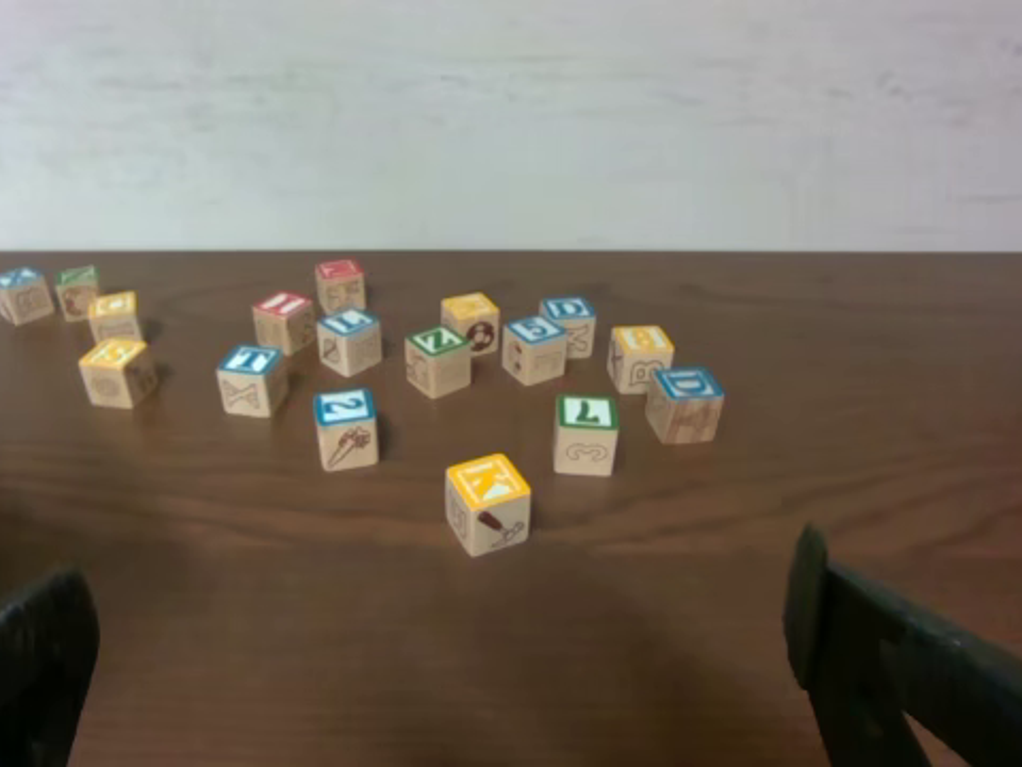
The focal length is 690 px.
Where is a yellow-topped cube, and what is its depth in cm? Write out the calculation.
Location: (486, 506)
Edges: (475, 458), (501, 548)
Span in pixels = √((501 - 475)² + (548 - 458)²) = 94 px
True span ≈ 4.2 cm
Distance = focal length × true span / span in pixels = 690 × 4.2 / 94 = 30.8 cm
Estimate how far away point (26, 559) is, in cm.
31.7
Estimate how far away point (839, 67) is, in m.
0.53
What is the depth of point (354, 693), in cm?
26.0
